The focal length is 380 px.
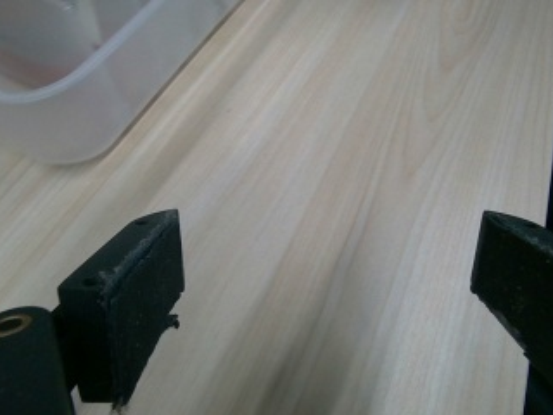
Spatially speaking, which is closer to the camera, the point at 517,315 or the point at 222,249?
the point at 517,315

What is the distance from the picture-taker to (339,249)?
6.25 inches

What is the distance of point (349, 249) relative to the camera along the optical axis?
0.16m

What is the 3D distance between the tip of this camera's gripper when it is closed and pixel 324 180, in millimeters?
64

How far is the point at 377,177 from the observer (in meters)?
0.18

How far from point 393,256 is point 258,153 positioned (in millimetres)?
77

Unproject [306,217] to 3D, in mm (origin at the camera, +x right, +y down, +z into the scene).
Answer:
(13, 4, 165)

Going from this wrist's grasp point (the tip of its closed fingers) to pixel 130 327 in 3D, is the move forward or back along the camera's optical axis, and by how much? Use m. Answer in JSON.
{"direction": "back", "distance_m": 0.042}

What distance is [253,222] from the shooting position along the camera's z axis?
16.2 cm

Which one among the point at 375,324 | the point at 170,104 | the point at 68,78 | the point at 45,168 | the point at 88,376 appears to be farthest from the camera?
the point at 170,104

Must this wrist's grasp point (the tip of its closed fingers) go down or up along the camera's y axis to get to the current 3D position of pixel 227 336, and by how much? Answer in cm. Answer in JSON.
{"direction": "down", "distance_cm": 4.0}

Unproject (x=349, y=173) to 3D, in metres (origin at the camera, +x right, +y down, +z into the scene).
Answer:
(0.035, -0.016, 0.176)

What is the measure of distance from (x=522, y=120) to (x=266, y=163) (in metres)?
0.15

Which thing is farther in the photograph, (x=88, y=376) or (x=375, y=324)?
(x=375, y=324)

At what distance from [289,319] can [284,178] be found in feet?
0.21

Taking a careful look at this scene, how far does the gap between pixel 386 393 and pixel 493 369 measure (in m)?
0.04

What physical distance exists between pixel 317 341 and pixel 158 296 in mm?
79

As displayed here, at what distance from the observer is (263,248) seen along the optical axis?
0.514 ft

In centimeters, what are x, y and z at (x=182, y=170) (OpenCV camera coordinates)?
(-4.2, -1.7, 17.1)

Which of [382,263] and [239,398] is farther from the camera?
[382,263]

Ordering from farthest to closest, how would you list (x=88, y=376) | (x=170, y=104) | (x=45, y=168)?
1. (x=170, y=104)
2. (x=45, y=168)
3. (x=88, y=376)

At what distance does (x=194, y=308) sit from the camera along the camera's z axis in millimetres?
144

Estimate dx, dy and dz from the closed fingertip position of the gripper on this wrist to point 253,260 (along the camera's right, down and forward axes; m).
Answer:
(-0.025, 0.014, 0.041)

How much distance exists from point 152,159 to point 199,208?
33 millimetres

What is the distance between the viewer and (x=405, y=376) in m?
0.14

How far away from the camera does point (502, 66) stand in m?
0.22

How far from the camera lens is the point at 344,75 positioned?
0.21m
